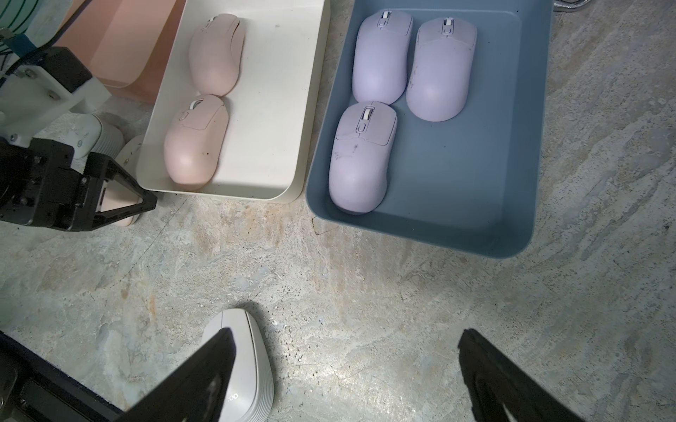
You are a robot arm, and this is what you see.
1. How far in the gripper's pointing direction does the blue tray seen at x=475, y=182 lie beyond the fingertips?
Along the gripper's pointing direction, the blue tray seen at x=475, y=182 lies ahead of the fingertips by 158mm.
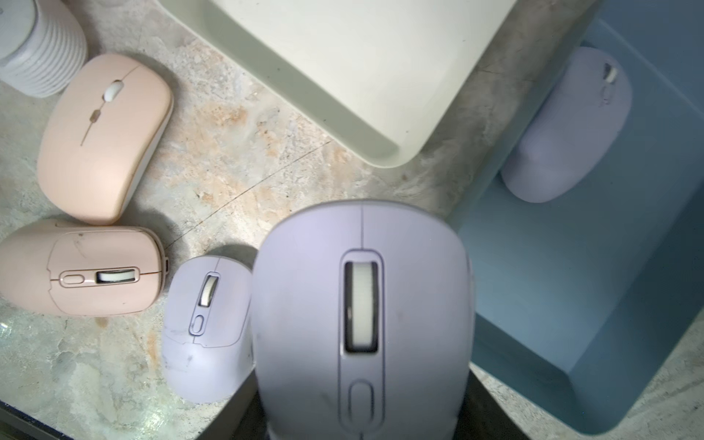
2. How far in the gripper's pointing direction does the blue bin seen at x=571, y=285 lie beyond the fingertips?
Along the gripper's pointing direction, the blue bin seen at x=571, y=285 lies ahead of the fingertips by 109mm.
